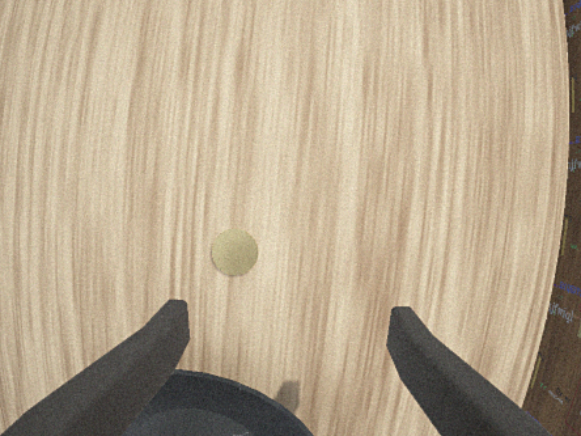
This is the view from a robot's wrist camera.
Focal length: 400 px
1. Range to the coin near x=234, y=252? Tell me briefly.
Close to 21.0 cm.
2. What's the depth to the point at x=211, y=190? Answer in a sentence.
It's 20.9 cm away.
3. How much distance lies between the point at x=62, y=297 and the coin near x=234, y=252, point to point? Tell me briefly.
Approximately 11.4 cm.
4. The point at x=323, y=364 — depth? Answer in a sentence.
It's about 21.7 cm away.
